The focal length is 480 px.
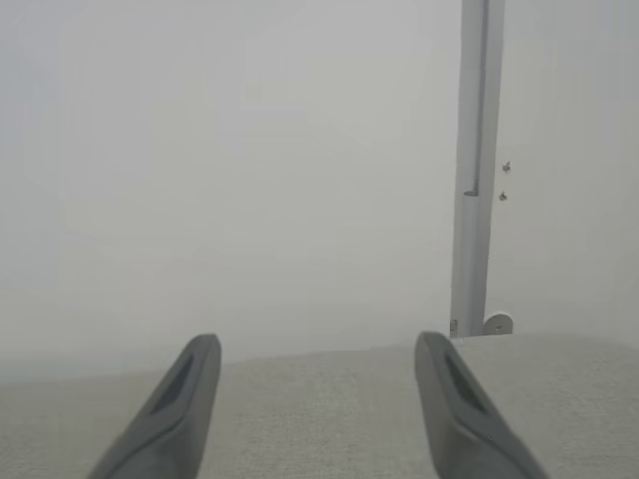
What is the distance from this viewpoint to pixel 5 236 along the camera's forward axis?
564 millimetres

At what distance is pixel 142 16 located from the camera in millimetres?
513

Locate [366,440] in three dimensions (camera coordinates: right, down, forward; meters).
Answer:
(0.035, 0.151, 0.357)

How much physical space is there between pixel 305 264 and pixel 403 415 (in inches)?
10.82

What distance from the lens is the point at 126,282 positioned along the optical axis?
601 millimetres

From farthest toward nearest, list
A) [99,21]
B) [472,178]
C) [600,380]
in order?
1. [472,178]
2. [99,21]
3. [600,380]

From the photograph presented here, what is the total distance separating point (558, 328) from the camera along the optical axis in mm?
762

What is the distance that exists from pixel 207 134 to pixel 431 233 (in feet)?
0.990

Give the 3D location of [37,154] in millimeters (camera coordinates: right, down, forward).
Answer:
(-318, -96, 541)

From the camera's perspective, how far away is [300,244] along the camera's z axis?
2.012ft

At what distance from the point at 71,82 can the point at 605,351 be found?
61.9 cm

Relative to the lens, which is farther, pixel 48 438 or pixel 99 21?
pixel 99 21

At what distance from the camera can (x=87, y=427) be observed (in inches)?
15.56

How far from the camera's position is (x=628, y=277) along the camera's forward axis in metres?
0.744

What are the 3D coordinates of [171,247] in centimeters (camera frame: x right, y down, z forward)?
(-18.2, 1.1, 59.4)

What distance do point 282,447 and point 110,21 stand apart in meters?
0.457

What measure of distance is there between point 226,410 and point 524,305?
0.519 m

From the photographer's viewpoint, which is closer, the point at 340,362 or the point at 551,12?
the point at 340,362

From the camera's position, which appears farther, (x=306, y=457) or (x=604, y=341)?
(x=604, y=341)

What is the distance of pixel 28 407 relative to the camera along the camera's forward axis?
434 millimetres

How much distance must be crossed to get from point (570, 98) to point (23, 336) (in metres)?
0.768

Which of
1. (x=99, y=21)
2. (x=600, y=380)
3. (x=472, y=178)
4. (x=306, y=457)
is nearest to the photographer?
(x=306, y=457)

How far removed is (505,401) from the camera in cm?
39.6
